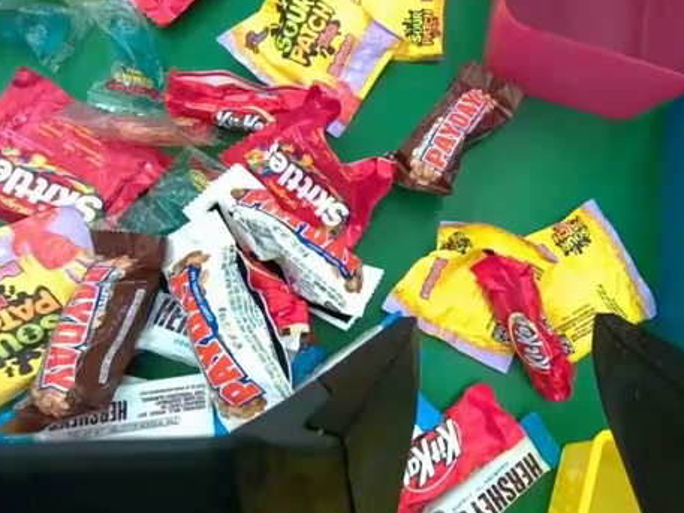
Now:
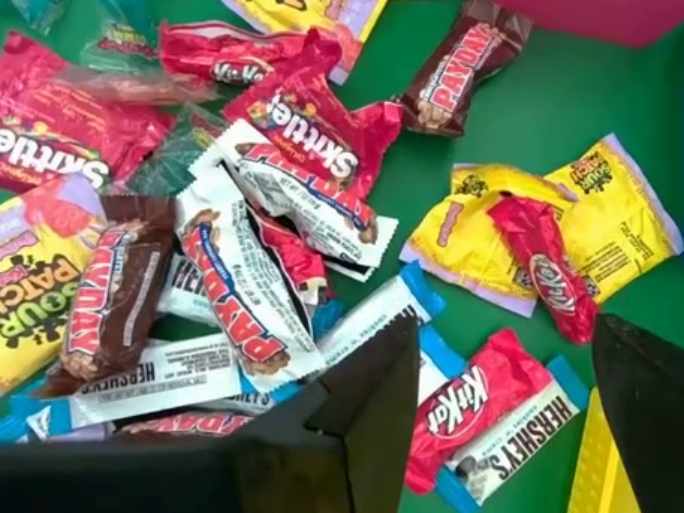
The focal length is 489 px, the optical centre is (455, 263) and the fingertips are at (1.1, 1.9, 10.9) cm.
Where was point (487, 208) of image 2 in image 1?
[470, 265]
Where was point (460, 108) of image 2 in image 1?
[450, 168]
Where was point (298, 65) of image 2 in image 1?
[298, 117]
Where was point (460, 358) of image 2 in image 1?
[435, 410]
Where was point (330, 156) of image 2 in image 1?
[321, 205]
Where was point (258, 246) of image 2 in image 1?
[244, 289]
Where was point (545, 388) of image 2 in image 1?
[517, 444]
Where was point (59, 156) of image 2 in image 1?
[53, 188]
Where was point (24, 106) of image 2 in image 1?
[25, 139]
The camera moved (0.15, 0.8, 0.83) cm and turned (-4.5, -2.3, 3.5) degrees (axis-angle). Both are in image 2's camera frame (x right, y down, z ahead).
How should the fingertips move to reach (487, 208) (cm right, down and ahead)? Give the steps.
Same point in image 1: (470, 265)
Lens distortion: small
With the camera's turn undone = (470, 265) rotated by (4.5, 2.3, -3.5) degrees = (489, 225)
Parallax in y = 225 - 208 = 17 px
Pixels from centre = 225 - 263 = -38 px
Depth = (focal length * move down - pixels from centre * move ahead) / parallax = (489 * 0.8 - (-38) * 0.83) / 17 = (391.2 - (-31.54)) / 17 = 422.74 / 17 = 24.9 cm
Right of the camera = (x - centre x) * depth / focal length = (487 - 455) * 24.9 / 489 = 1.6 cm
Down from the camera = (y - centre y) * depth / focal length = (208 - 263) * 24.9 / 489 = -2.8 cm
From the fingertips = (right, down, depth) - fingertips = (1.6, -2.8, 24.9) - (1.1, 1.9, 10.9) = (0.5, -4.7, 14.0) cm
Would closing now pinch that exact spot? no
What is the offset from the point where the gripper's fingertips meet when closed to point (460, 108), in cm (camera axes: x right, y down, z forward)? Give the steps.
Same point in image 1: (450, 168)
Lens distortion: small
With the camera's turn undone = (450, 168) rotated by (4.5, 2.3, -3.5) degrees = (463, 127)
Parallax in y = 127 - 108 = 19 px
Pixels from centre = 127 - 263 = -136 px
Depth = (focal length * move down - pixels from centre * move ahead) / parallax = (489 * 0.8 - (-136) * 0.83) / 19 = (391.2 - (-112.88)) / 19 = 504.08 / 19 = 26.5 cm
Right of the camera = (x - centre x) * depth / focal length = (460 - 455) * 26.5 / 489 = 0.3 cm
Down from the camera = (y - centre y) * depth / focal length = (108 - 263) * 26.5 / 489 = -8.4 cm
From the fingertips = (right, down, depth) - fingertips = (0.3, -8.4, 26.5) - (1.1, 1.9, 10.9) = (-0.8, -10.3, 15.6) cm
Would closing now pinch that exact spot? no
